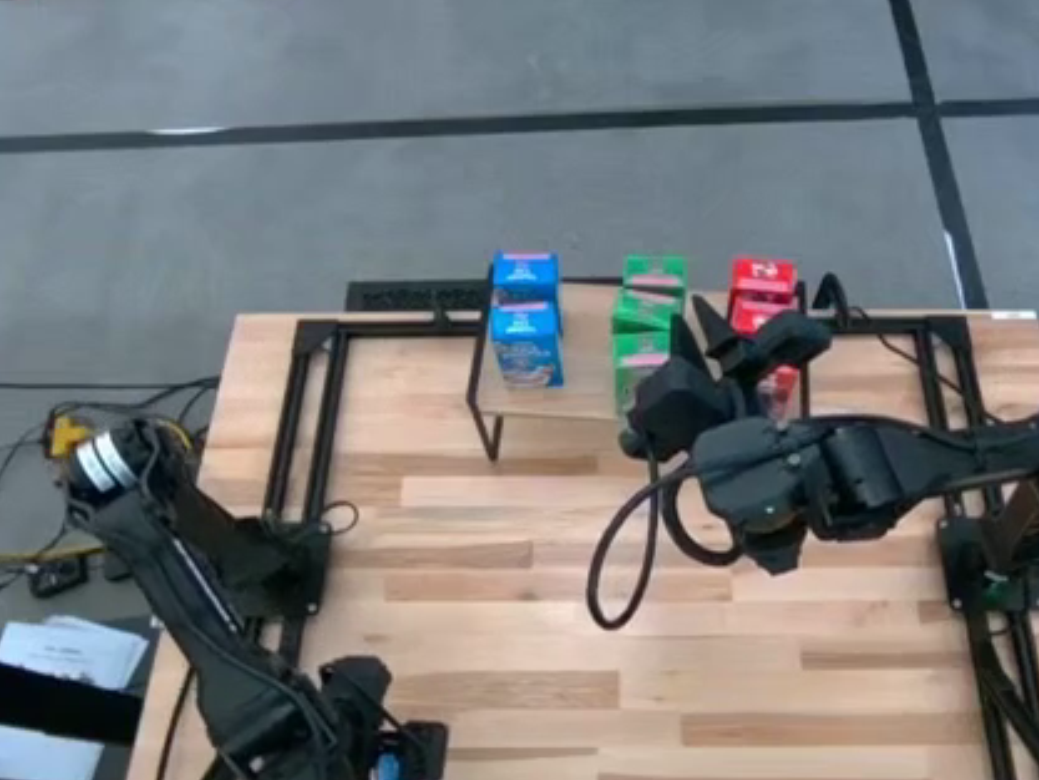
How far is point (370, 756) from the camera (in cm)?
74.8
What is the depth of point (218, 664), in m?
0.617
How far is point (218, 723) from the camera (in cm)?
60.6
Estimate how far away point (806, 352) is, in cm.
55.8
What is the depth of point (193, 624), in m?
0.617
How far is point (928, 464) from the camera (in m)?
0.557
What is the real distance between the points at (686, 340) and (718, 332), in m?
0.055
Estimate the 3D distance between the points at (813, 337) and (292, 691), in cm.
48.4
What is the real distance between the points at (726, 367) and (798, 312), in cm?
6.5
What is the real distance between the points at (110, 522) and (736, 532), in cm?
47.8
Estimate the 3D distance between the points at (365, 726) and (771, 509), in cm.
48.9
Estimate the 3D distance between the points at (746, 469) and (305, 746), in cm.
43.7
